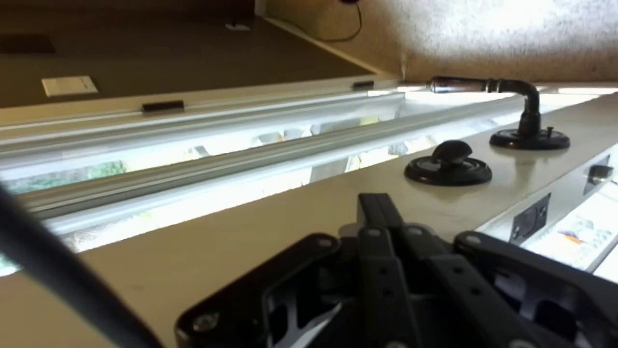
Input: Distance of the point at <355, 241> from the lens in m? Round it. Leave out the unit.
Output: 0.13
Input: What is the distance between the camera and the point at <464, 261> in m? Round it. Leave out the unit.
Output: 0.10
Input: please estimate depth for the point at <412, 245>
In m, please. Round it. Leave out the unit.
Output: 0.12
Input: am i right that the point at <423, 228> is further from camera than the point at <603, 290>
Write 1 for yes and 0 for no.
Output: 1
